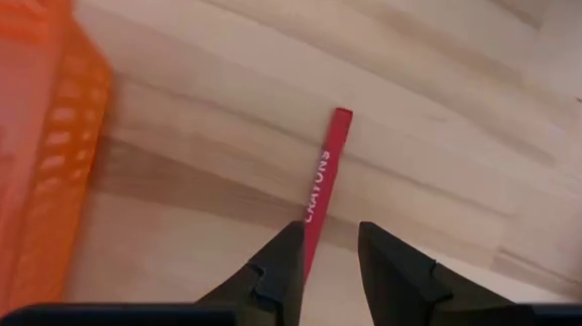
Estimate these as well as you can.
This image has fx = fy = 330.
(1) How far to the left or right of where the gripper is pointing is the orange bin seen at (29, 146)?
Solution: 3.3 in to the left
